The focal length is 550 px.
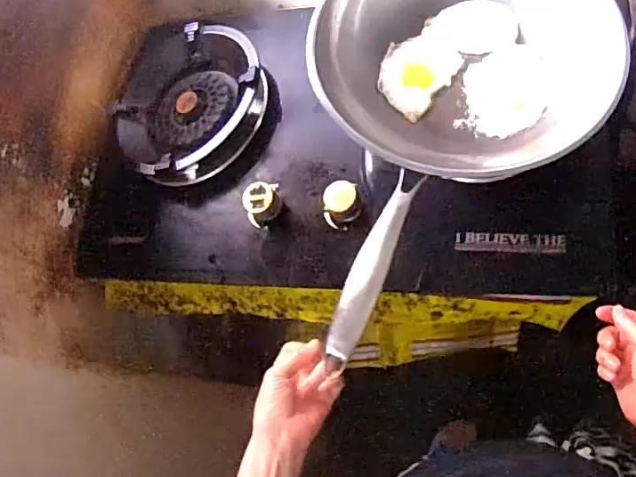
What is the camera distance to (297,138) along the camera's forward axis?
0.758 m

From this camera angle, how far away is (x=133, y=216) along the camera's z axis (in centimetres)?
78.4

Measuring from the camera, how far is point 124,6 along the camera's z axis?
834 millimetres

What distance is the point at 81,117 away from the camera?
80.8 cm

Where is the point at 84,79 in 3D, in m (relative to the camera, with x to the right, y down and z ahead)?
(-0.395, -0.254, 0.810)

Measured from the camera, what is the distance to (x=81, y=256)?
2.647 ft

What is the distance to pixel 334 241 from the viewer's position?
663 mm

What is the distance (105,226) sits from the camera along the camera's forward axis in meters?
0.799

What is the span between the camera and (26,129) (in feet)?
2.351

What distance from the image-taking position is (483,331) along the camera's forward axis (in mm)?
1134
